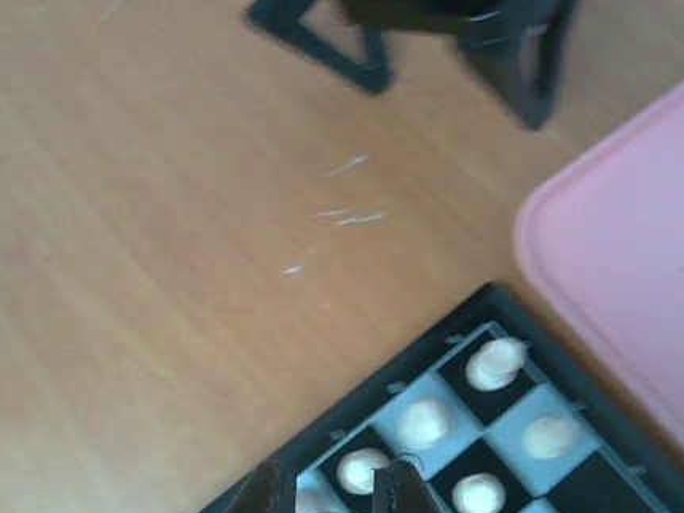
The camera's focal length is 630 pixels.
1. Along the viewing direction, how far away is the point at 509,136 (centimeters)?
Around 31.6 cm.
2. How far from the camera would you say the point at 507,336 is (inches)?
Around 10.4 in.
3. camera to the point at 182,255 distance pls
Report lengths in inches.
Around 12.1 in.
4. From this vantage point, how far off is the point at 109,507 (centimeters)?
Around 26.8 cm.
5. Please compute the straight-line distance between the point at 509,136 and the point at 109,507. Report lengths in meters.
Around 0.257 m.
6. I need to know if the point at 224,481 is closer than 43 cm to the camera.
Yep.
